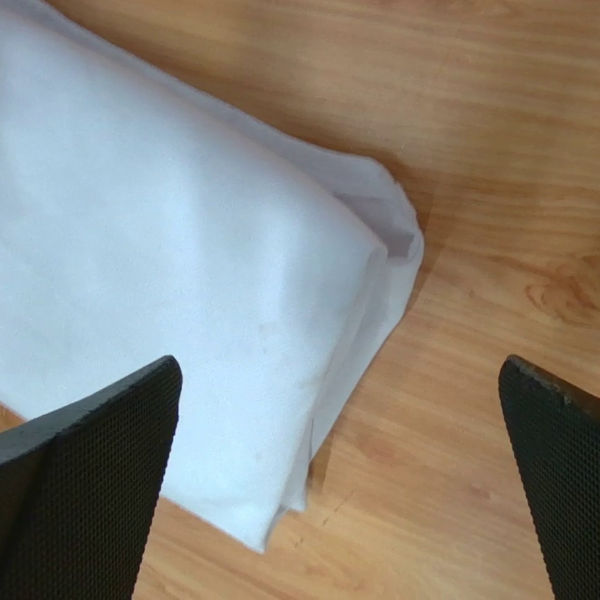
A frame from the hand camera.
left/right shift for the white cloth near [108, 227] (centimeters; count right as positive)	-8.7
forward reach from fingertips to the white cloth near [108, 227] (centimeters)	6.4
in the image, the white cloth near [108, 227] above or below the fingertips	above
